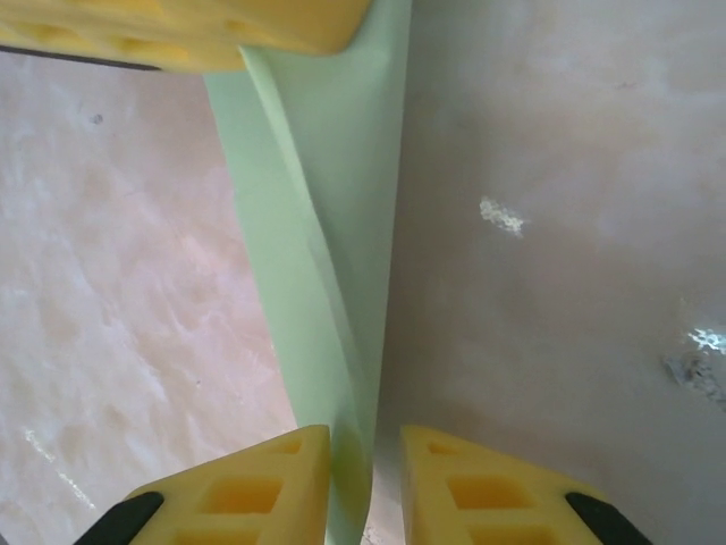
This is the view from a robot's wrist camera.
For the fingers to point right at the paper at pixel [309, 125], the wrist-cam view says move up.
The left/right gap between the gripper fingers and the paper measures 0.8 cm left.
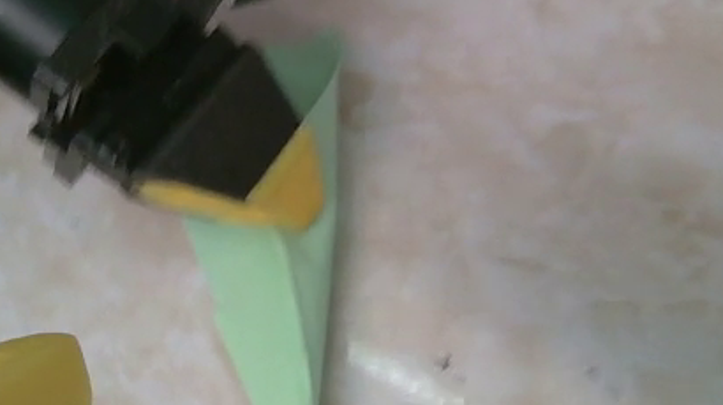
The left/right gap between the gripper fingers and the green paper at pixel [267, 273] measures 6.2 cm left.
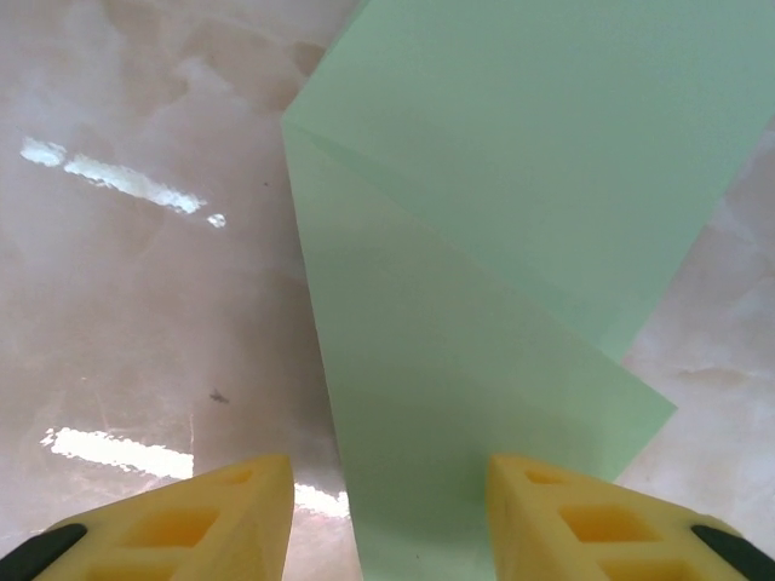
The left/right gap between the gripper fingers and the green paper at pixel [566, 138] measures 3.7 cm right.
